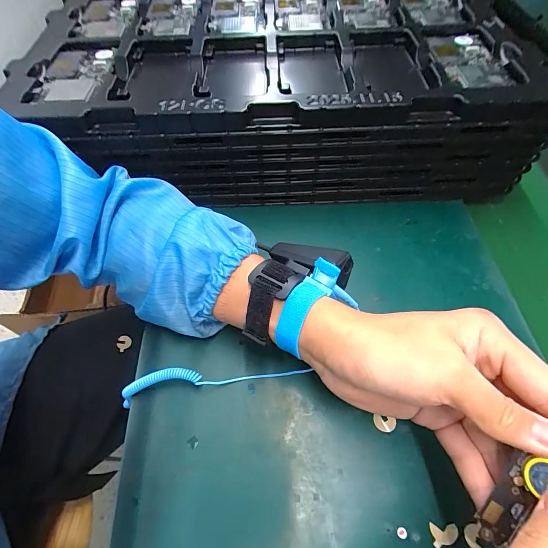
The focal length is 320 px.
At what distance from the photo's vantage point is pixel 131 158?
32.7 centimetres

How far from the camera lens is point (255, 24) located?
42.3 cm

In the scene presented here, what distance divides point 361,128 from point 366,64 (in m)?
0.135

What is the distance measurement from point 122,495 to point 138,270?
17.2cm

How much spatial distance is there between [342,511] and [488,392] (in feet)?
0.457

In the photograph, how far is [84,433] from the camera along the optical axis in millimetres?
416

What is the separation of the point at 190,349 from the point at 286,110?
0.808 feet

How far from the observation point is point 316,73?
1.296ft

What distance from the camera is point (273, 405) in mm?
268

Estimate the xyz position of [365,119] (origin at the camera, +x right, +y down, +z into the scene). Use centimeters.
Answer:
(8.8, -14.8, 30.9)

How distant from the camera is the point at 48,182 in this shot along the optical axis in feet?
0.826

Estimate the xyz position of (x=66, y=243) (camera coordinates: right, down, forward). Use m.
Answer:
(-0.168, -0.024, 0.262)

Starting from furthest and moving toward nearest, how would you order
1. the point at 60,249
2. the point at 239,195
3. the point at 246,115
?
1. the point at 239,195
2. the point at 246,115
3. the point at 60,249

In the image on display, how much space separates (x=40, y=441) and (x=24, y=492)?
6.1cm

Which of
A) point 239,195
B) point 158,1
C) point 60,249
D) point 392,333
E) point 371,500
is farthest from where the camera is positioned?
point 158,1

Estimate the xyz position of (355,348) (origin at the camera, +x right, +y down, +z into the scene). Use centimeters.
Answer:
(4.8, 4.4, 18.9)

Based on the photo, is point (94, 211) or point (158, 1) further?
point (158, 1)

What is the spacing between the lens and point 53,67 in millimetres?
349

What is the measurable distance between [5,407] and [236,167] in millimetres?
383

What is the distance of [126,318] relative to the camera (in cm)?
46.2

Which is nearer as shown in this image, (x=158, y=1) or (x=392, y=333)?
(x=392, y=333)

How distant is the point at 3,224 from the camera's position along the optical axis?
0.235m

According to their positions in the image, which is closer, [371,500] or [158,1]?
[371,500]
